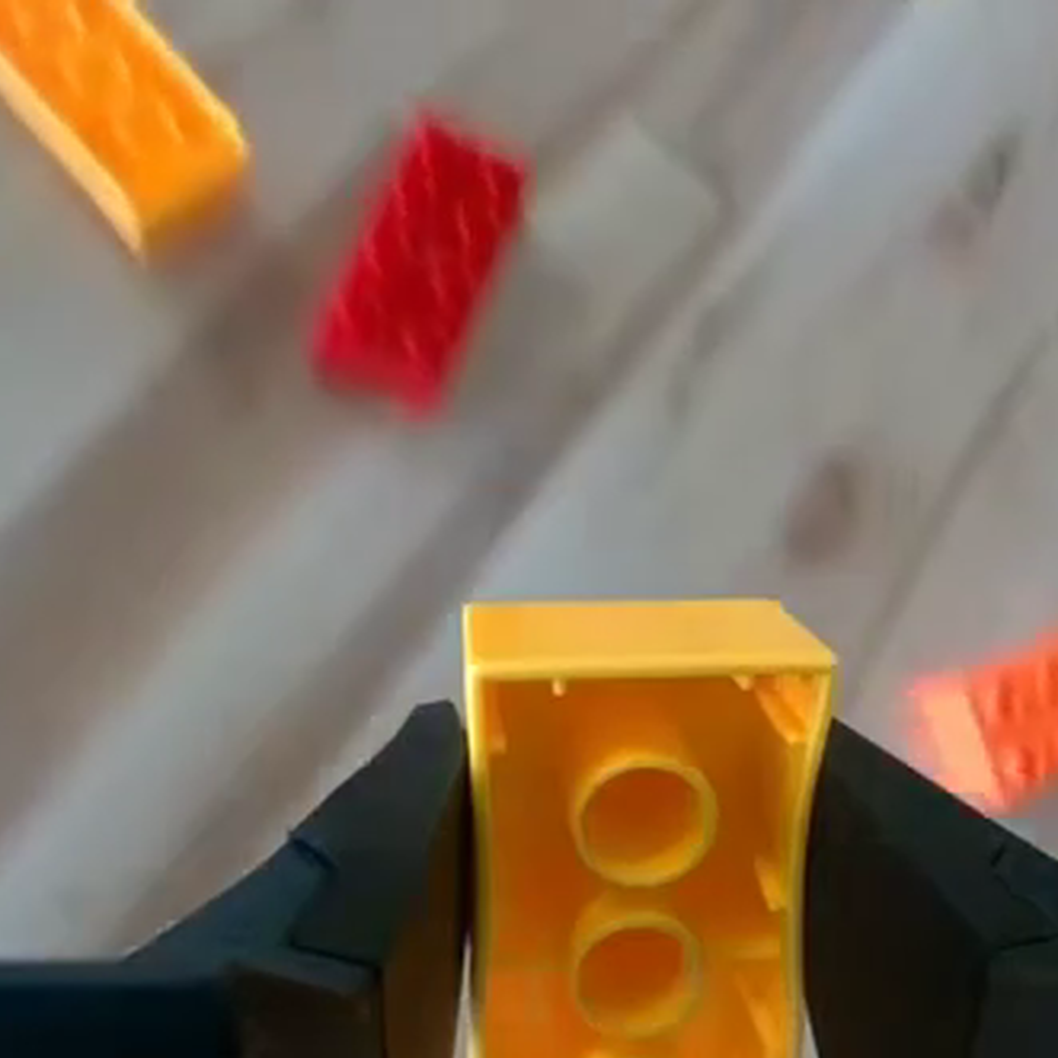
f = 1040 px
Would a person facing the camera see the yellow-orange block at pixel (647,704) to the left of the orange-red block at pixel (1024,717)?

No

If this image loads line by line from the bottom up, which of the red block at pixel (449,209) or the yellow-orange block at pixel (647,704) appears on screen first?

The yellow-orange block

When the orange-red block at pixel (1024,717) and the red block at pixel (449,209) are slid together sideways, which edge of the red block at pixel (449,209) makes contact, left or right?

Right

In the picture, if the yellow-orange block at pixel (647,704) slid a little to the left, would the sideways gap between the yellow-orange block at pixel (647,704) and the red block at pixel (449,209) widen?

No

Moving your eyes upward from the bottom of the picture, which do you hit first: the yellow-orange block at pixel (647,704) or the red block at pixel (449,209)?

The yellow-orange block

